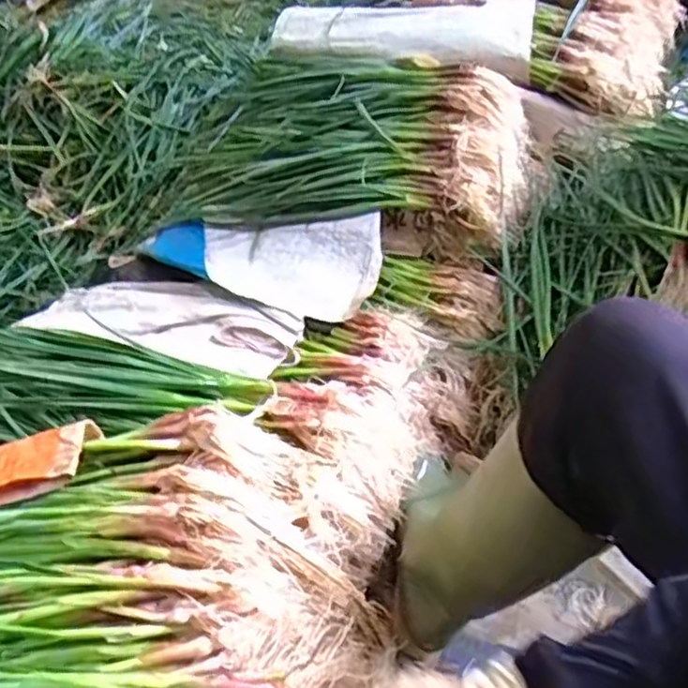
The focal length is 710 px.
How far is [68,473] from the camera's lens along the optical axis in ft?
2.112

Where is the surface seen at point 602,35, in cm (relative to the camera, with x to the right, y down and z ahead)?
(48.9, -58.4, 133.8)

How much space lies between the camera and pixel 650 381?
0.454m

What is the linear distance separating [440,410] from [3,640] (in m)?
0.620

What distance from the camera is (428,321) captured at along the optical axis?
3.355 feet

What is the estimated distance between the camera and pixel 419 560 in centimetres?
73.3

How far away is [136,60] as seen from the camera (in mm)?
1698

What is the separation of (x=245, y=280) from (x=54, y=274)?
0.537 metres

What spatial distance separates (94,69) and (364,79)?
0.756 m

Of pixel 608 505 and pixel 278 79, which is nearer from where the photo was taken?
pixel 608 505

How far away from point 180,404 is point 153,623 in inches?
12.79

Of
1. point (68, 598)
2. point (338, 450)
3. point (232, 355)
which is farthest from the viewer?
point (232, 355)

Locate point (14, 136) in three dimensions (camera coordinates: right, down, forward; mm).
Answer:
(-750, -473, 1610)

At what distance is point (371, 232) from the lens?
1078 millimetres

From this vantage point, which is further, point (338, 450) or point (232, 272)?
point (232, 272)

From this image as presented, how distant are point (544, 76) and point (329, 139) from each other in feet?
1.401

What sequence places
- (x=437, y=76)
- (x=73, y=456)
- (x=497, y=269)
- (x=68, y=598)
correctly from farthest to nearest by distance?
1. (x=437, y=76)
2. (x=497, y=269)
3. (x=73, y=456)
4. (x=68, y=598)

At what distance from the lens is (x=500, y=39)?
131.6 centimetres

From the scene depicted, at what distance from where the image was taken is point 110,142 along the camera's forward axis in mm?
1570

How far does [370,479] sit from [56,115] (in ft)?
4.105

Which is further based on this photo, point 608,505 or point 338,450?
point 338,450

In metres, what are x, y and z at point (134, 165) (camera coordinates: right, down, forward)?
(-0.452, -0.386, 1.527)

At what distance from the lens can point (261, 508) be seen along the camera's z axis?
0.674 metres
